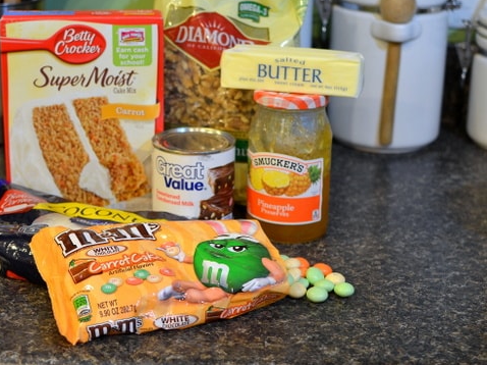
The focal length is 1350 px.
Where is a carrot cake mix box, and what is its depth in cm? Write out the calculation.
Pixel: (83, 102)
Opposite edges: (72, 12), (93, 204)
Apparent size = √((93 - 72)² + (204 - 12)²) = 193 px
Real size ≈ 17.6 cm
Distance from the camera = focal length × real size / apparent size = 1350 × 17.6 / 193 = 123.1 cm
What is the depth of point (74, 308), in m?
1.038
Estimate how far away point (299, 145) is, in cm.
116.8
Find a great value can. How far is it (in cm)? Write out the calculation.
Pixel: (194, 172)
Opposite edges: (183, 127), (204, 218)
Apparent size = √((204 - 183)² + (218 - 127)²) = 93 px
Real size ≈ 8.1 cm
Distance from the camera = focal length × real size / apparent size = 1350 × 8.1 / 93 = 117.6 cm
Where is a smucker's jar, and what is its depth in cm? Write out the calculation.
Pixel: (289, 165)
Opposite edges: (287, 94), (291, 243)
Apparent size = √((291 - 287)² + (243 - 94)²) = 149 px
Real size ≈ 12.9 cm
Distance from the camera = focal length × real size / apparent size = 1350 × 12.9 / 149 = 116.9 cm
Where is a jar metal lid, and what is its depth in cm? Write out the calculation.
Pixel: (289, 100)
Opposite edges: (254, 98), (327, 102)
Apparent size = √((327 - 254)² + (102 - 98)²) = 73 px
Real size ≈ 6.3 cm
Distance from the camera = focal length × real size / apparent size = 1350 × 6.3 / 73 = 116.5 cm
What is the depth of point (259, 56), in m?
1.173
